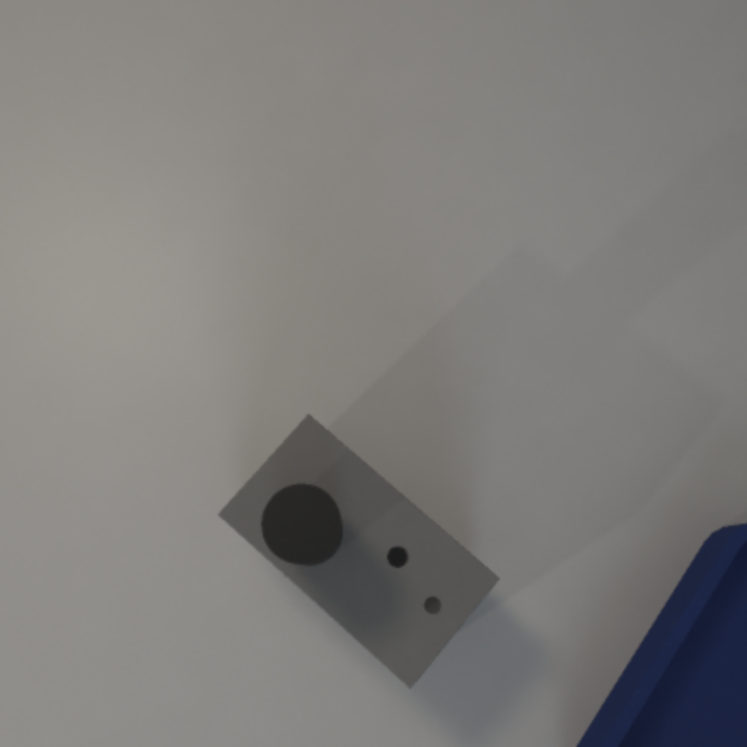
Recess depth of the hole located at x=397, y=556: 1.2 cm
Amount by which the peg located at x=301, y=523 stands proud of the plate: 4.7 cm
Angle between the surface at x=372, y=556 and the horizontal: 0 degrees
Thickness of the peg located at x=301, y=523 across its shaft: 2.9 cm
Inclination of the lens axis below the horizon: 75 degrees
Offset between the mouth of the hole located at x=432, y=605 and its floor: 0.5 cm
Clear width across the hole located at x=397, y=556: 0.9 cm
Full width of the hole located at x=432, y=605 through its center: 0.7 cm
